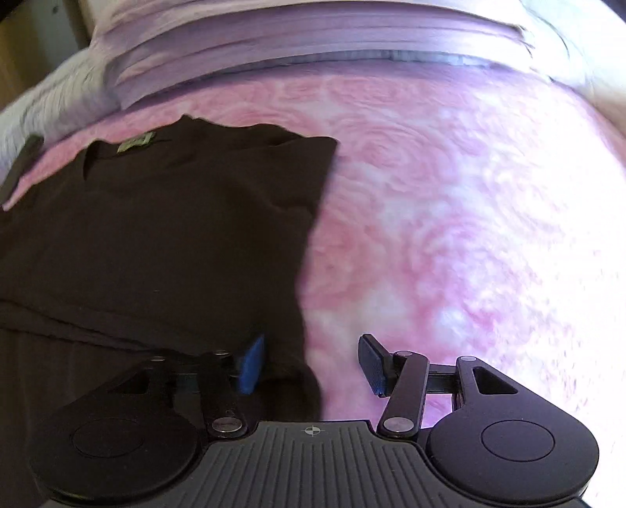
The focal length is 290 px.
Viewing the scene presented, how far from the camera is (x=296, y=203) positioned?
0.250 meters

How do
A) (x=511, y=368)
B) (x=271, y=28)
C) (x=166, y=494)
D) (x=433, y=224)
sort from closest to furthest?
(x=166, y=494) < (x=511, y=368) < (x=433, y=224) < (x=271, y=28)

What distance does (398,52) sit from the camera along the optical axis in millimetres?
420

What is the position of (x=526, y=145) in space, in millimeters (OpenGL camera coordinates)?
(312, 177, -305)

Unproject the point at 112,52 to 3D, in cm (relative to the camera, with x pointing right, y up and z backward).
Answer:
(-30.9, 35.1, -29.8)

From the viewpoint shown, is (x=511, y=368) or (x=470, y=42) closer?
(x=511, y=368)

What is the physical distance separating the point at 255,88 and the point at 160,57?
0.609 feet

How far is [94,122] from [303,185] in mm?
469

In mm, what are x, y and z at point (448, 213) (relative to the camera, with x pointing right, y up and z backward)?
(131, 52, -246)

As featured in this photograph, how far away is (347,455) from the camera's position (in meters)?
0.050

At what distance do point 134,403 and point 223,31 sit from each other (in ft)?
1.680

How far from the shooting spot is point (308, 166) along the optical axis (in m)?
0.270

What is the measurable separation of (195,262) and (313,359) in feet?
0.354

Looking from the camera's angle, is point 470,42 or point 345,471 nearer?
point 345,471

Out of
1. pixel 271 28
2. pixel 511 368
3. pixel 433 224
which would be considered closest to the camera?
pixel 511 368

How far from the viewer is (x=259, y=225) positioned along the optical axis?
23.4 centimetres

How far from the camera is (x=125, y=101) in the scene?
38.8 centimetres

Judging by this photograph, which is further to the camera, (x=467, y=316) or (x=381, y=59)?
(x=381, y=59)

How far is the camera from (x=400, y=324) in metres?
0.198

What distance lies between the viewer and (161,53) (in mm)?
349

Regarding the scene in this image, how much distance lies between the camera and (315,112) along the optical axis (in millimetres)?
339

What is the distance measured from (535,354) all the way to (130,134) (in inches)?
21.68

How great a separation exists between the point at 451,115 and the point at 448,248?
242 mm
